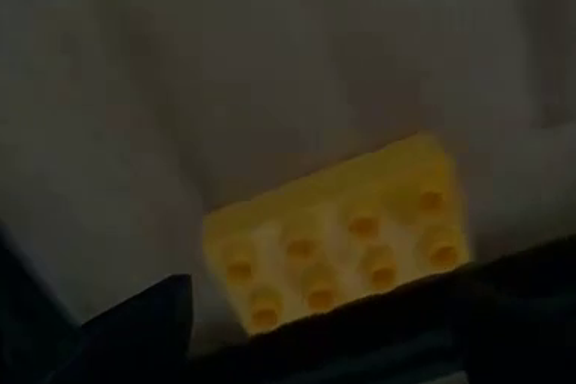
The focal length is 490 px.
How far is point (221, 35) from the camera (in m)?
0.118
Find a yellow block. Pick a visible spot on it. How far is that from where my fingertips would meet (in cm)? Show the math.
Where the fingertips would meet: pixel (328, 294), depth: about 10.9 cm
Yellow block: pixel (316, 245), depth: about 12.6 cm
Ahead = object depth - fingertip depth = 12.6 - 10.9 = 1.7 cm
Right of the fingertips: about -0.1 cm
Down from the fingertips: about -0.9 cm
Straight-line distance = sqrt(ahead^2 + right^2 + down^2) = sqrt(1.7^2 + (-0.1)^2 + (-0.9)^2) = 1.9 cm
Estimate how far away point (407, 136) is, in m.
0.133
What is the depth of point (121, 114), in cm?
12.7
